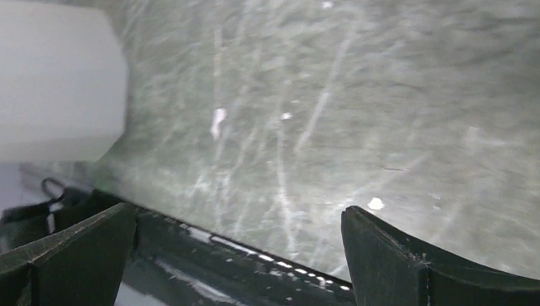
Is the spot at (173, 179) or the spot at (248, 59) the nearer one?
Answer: spot at (248, 59)
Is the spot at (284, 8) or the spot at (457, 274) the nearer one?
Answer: spot at (457, 274)
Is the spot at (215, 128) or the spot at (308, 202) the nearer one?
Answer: spot at (308, 202)
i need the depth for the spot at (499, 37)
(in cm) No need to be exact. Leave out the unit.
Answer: 23
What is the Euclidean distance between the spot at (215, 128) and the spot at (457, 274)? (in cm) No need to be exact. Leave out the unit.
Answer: 32
